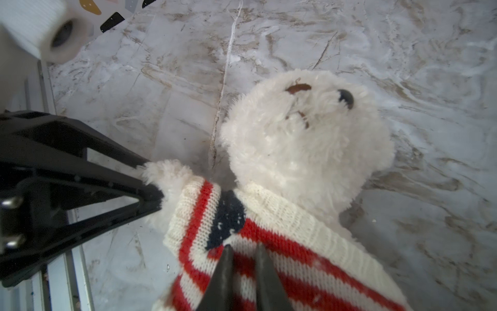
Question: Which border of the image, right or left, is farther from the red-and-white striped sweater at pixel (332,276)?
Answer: Left

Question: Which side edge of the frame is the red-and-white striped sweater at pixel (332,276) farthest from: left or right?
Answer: Left

